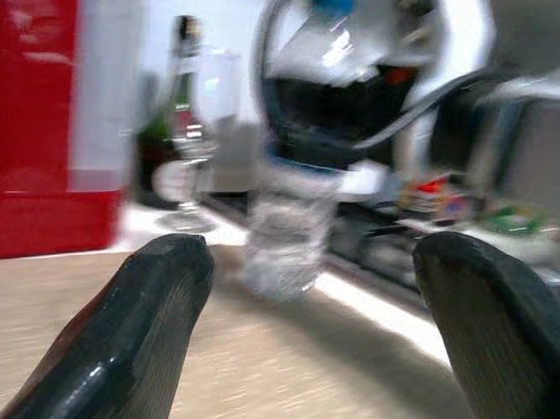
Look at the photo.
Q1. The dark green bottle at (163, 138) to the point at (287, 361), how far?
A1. 314 mm or so.

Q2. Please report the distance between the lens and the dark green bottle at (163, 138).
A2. 452 mm from the camera.

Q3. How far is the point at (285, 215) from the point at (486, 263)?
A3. Looks like 185 mm.

